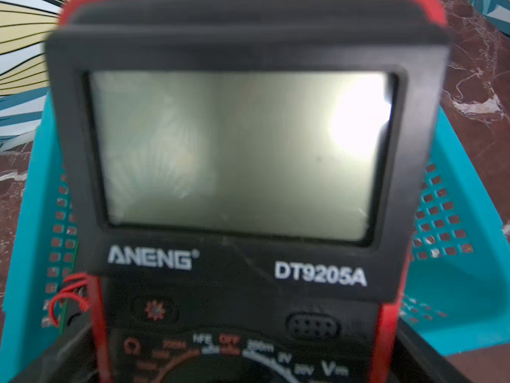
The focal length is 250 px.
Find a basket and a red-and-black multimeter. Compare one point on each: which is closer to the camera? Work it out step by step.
Basket: pixel (467, 302), depth ≈ 18.3 cm
Red-and-black multimeter: pixel (245, 93), depth ≈ 5.2 cm
Comparison: 5.2 < 18.3
Closer to the camera: red-and-black multimeter
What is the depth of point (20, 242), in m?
0.189
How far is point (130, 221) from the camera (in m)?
0.062
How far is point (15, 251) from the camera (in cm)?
18.7
